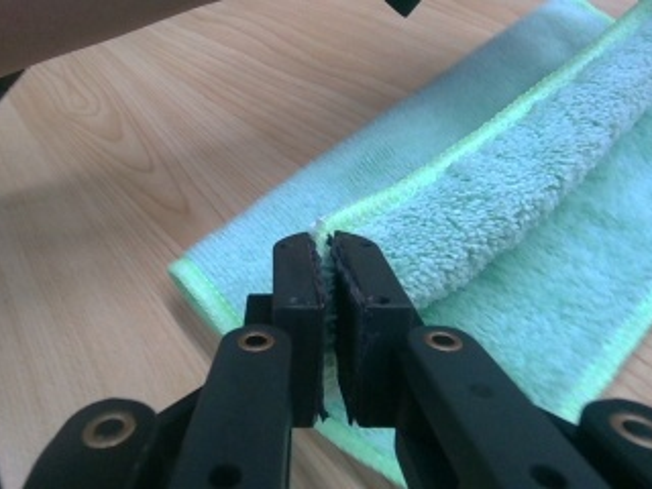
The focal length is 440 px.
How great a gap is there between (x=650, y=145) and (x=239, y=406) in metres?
0.200

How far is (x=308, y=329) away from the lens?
0.077 m

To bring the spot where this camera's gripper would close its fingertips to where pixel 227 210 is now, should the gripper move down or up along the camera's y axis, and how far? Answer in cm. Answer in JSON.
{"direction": "up", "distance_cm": 2.1}

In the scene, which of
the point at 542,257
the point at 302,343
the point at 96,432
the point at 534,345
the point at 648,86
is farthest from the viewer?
the point at 648,86

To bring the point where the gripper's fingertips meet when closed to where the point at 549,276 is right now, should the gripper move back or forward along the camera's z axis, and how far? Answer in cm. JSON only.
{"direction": "forward", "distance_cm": 3.1}

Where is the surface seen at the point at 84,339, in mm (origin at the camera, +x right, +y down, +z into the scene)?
(-88, 34, 153)

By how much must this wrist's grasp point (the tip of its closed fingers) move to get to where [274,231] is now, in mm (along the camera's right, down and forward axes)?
(-19, -12, 65)

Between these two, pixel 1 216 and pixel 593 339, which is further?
pixel 1 216

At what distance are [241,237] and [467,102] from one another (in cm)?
13.0

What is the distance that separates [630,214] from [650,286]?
0.093ft

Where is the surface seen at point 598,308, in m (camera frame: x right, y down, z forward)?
(0.077, 0.018, 0.133)

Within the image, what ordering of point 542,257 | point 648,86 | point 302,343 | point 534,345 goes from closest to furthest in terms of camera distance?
point 302,343 → point 534,345 → point 542,257 → point 648,86

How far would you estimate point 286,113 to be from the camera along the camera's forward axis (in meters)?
0.233

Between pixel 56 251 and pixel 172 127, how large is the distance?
3.62 inches

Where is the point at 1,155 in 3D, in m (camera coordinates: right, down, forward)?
(-0.185, -0.051, 0.235)

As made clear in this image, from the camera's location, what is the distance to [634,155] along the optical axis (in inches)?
7.26

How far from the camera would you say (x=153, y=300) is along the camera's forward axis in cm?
16.2

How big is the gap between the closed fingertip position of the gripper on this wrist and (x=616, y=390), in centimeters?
7.8

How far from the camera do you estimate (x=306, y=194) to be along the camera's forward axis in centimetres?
19.0

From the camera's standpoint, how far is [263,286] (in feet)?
0.523

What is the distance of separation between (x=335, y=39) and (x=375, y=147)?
0.114 metres

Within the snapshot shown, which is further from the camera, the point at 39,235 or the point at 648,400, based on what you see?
the point at 39,235

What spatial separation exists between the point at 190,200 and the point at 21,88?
0.194 metres

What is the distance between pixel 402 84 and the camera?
24.0cm

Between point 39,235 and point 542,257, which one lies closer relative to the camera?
point 542,257

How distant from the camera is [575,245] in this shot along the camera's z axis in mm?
154

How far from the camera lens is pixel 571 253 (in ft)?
0.496
